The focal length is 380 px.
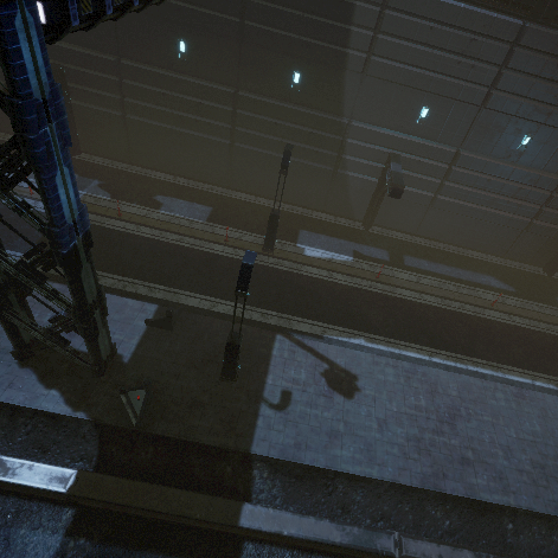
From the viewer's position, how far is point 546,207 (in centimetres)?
2029

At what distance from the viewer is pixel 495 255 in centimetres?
2320

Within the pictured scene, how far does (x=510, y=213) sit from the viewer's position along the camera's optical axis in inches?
825

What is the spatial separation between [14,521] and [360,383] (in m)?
11.7

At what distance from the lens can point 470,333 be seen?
1817 centimetres

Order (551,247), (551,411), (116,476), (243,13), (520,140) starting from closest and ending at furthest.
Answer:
(116,476)
(551,411)
(243,13)
(520,140)
(551,247)

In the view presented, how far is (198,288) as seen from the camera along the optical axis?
57.5ft

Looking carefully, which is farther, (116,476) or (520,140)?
(520,140)

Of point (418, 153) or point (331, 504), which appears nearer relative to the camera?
point (331, 504)

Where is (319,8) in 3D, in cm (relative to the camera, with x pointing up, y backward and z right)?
(1182, -1585, 180)

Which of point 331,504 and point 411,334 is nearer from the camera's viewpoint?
point 331,504

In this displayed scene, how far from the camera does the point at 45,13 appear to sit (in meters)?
7.08

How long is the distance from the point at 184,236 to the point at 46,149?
1173 cm

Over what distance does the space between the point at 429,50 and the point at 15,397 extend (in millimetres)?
20944

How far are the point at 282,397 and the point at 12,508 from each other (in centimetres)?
850

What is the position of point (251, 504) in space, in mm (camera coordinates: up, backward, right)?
(-6966, -12323, -774)

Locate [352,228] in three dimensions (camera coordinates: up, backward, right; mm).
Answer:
(3153, -22678, 4561)

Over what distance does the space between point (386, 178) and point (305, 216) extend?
18.6 feet

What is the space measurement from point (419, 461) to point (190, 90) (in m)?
19.8

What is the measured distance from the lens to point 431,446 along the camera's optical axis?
14.0 metres

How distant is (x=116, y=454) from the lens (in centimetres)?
1318

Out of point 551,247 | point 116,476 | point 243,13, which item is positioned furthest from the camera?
point 551,247

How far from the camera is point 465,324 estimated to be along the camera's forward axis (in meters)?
18.6
